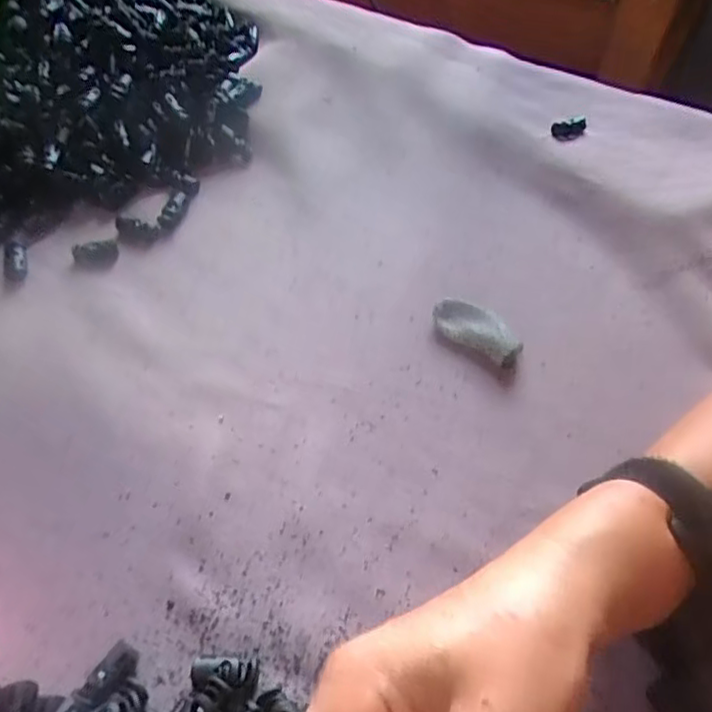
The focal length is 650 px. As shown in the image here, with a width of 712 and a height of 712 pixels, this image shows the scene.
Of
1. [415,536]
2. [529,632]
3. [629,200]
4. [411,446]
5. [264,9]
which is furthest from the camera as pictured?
[264,9]

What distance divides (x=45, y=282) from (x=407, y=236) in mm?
236

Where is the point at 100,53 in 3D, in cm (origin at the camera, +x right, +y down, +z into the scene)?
(-19.3, -22.8, 48.8)

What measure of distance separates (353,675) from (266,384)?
19.3 centimetres

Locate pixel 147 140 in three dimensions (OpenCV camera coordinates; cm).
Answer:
(-15.1, -15.7, 47.0)

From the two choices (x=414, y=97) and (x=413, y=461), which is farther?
(x=414, y=97)

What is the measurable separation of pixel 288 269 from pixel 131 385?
0.12 m

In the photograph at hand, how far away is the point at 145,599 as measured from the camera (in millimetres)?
297

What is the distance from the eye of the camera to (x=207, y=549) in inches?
12.21

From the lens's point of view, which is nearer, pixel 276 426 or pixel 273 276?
pixel 276 426

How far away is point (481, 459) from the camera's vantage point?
13.48 inches

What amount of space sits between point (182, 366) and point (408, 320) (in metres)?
0.14

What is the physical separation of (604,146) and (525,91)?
0.10 metres

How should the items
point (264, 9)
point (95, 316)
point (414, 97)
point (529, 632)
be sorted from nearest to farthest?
1. point (529, 632)
2. point (95, 316)
3. point (414, 97)
4. point (264, 9)

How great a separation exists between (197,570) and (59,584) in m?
0.06

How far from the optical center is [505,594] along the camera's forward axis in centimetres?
21.6

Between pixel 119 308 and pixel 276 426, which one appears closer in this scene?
pixel 276 426

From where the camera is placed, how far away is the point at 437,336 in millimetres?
390

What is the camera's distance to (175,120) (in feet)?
1.58

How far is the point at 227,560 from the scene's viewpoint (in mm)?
307

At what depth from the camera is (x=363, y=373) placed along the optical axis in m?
0.38

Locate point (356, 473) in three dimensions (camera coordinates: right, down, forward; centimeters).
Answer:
(0.0, 6.1, 33.4)

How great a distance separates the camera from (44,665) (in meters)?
0.28
